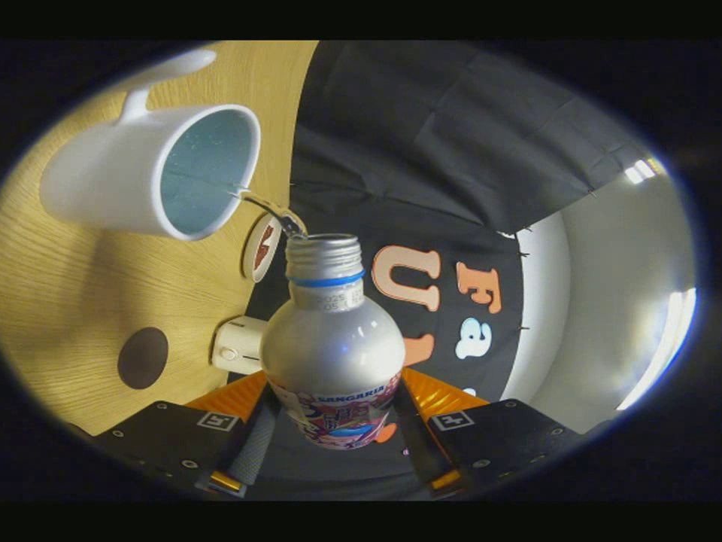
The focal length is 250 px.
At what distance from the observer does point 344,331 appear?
3.55 inches

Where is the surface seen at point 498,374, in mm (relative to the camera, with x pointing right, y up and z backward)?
(626, -505, -874)

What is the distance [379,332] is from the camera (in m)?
0.10

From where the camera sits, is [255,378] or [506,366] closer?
[255,378]

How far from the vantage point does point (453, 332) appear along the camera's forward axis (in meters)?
0.85

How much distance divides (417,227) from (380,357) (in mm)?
834

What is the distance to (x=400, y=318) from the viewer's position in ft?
2.63

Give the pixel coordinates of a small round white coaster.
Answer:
[261,247]

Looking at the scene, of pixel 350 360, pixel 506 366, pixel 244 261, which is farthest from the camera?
pixel 506 366

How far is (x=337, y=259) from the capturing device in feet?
0.28

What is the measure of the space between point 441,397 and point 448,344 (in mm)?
826

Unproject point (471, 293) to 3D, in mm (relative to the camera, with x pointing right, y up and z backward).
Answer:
(434, -97, -894)

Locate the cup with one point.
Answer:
(150, 172)

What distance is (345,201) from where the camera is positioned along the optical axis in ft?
2.64

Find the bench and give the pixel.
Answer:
(68, 301)

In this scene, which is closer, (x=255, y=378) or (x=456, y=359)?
(x=255, y=378)

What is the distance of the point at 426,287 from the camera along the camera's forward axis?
843mm

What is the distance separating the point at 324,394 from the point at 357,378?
1.5 cm

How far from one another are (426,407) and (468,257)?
0.93 metres

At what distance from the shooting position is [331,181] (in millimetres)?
777

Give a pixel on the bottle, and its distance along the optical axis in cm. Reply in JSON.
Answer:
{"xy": [332, 346], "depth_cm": 8.7}
